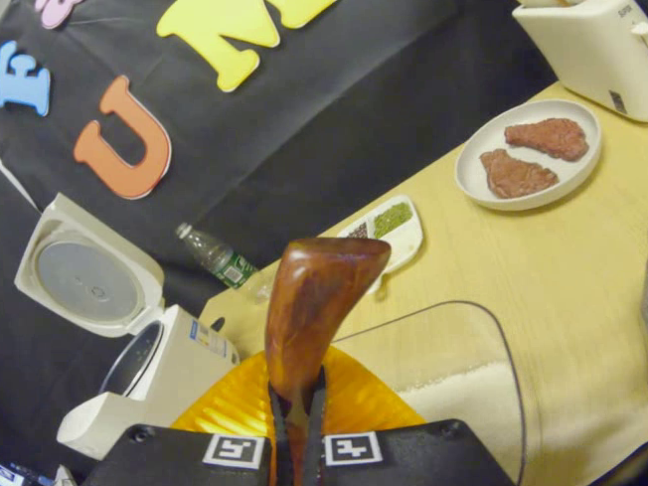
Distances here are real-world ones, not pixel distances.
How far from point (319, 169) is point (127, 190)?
1.589 ft

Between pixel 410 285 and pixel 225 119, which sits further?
pixel 225 119

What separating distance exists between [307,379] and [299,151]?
57.8 centimetres

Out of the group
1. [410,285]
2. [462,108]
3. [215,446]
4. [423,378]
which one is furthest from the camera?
[462,108]

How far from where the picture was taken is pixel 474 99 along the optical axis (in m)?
0.494

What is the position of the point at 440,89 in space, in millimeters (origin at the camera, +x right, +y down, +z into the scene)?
(226, -314, 496)

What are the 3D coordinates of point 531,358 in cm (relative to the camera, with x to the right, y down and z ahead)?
(17.1, 10.9, 20.1)

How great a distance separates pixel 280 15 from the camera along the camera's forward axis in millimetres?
454

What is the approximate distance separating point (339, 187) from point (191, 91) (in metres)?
0.401

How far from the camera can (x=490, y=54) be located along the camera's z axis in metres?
0.428

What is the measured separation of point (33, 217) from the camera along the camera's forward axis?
2.111ft

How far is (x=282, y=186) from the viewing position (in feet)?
2.167

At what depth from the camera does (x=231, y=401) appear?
94mm

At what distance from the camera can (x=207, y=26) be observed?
1.560 ft

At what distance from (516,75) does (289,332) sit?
649 millimetres

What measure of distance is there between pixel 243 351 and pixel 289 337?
1.595 ft

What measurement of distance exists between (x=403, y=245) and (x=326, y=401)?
0.355 meters

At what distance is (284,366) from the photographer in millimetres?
99

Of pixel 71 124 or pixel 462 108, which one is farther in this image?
pixel 71 124

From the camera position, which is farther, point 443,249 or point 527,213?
point 443,249

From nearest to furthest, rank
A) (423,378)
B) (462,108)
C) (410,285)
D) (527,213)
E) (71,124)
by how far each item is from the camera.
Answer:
(423,378), (527,213), (410,285), (462,108), (71,124)

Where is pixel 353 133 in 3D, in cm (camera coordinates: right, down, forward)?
(6.0, -23.8, 57.8)

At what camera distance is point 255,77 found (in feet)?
1.763
